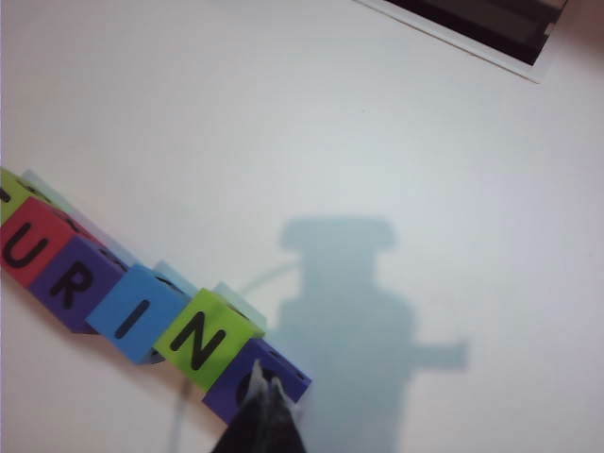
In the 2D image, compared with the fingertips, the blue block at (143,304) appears higher.
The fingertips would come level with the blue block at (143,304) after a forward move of 6 inches.
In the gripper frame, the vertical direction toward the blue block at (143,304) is down.
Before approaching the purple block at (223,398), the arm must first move 2 inches to the left and 6 inches down.
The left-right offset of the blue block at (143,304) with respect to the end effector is 4 inches to the left.
